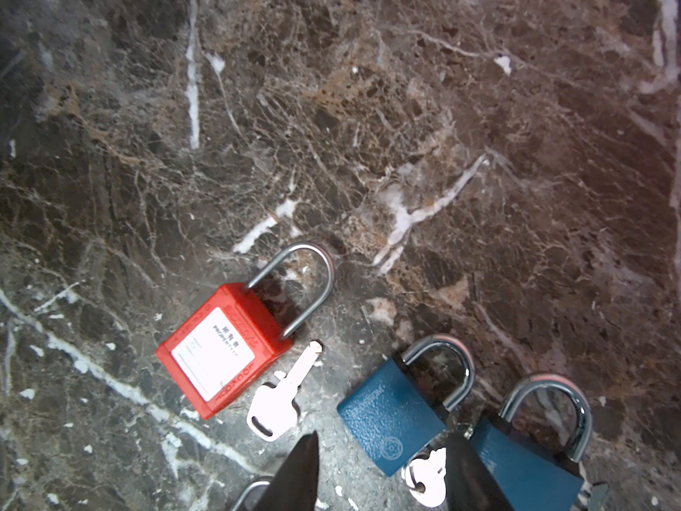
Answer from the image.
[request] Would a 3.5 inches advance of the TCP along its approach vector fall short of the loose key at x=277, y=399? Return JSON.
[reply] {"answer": false}
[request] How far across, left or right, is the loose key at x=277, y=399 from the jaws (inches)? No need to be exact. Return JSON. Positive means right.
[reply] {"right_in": -2}
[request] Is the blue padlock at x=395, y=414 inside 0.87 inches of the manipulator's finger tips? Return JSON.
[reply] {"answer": false}
